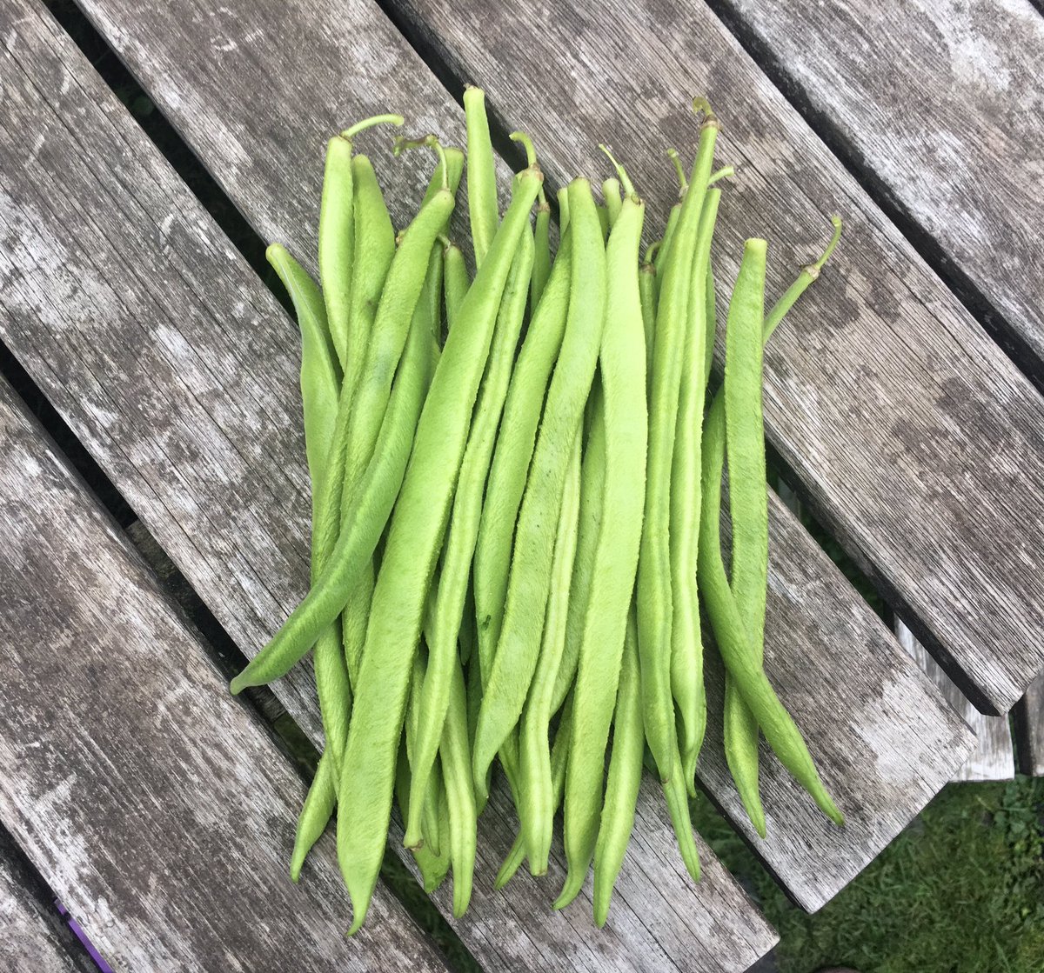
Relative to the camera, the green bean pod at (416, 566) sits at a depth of 37.4 cm.
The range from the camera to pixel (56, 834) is 41.4 cm.
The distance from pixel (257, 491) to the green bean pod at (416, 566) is 8.7 cm.
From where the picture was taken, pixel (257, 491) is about 42.8 cm away.
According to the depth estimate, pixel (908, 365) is 44.2 cm from the camera.
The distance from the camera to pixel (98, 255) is 43.4 cm.
